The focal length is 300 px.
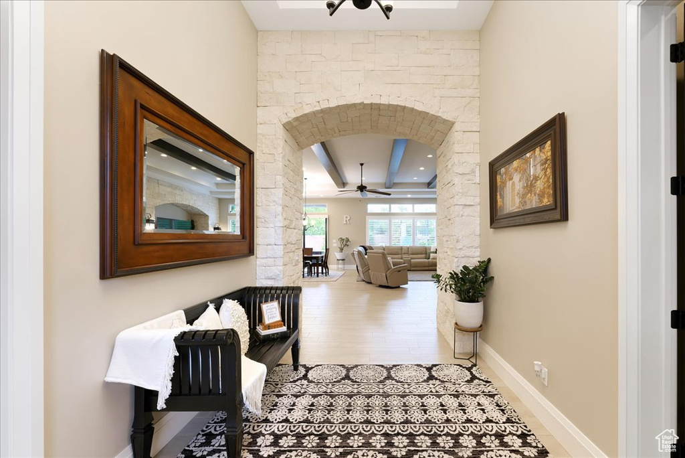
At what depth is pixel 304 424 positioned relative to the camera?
2037 mm

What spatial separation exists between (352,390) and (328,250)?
920 centimetres

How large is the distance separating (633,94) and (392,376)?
2487 millimetres

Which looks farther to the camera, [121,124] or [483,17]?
[483,17]

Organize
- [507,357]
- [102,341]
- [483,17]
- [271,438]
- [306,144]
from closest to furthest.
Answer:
1. [102,341]
2. [271,438]
3. [507,357]
4. [483,17]
5. [306,144]

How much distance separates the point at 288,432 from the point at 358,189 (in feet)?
23.5

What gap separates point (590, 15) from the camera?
1.62m

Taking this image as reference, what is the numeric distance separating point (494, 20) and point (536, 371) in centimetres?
306

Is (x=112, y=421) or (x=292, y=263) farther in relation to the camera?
(x=292, y=263)

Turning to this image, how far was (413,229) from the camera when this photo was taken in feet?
40.4

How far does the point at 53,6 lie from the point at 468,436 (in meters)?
2.98

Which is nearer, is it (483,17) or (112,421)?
(112,421)

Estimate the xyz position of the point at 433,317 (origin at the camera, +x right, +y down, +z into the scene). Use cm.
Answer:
(139, 136, 464)

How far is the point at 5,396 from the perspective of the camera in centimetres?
102

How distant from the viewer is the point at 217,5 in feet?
8.04

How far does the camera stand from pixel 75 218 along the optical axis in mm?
1271

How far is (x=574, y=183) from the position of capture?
5.70ft

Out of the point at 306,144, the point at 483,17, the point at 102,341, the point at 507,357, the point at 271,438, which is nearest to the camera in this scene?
the point at 102,341

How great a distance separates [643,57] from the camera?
1.34 m

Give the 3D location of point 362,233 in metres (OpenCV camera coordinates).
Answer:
(0.83, 0.18, 12.34)

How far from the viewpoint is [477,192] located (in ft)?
10.7

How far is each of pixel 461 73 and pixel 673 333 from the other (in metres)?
2.90

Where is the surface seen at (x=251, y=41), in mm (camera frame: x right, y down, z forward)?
(-949, -1966, 3182)
